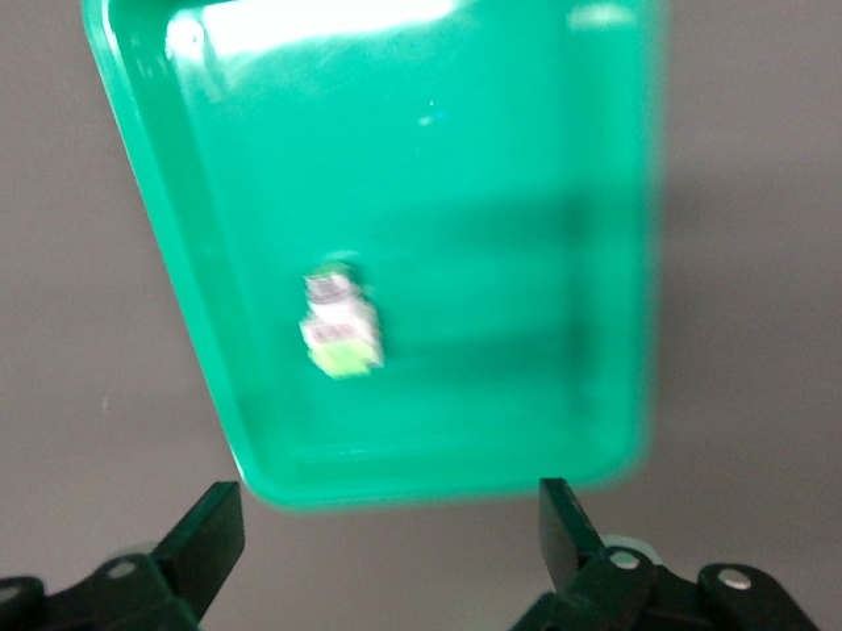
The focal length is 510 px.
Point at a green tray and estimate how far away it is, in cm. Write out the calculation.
Location: (457, 150)
Endpoints: (162, 253), (651, 253)
Span in pixels = 651 − 162 = 489 px
Real span ≈ 26.3 cm
Distance = focal length × real span / span in pixels = 510 × 26.3 / 489 = 27.4 cm
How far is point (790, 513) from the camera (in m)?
0.37
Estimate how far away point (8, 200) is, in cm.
29.9
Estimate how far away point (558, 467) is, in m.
0.33
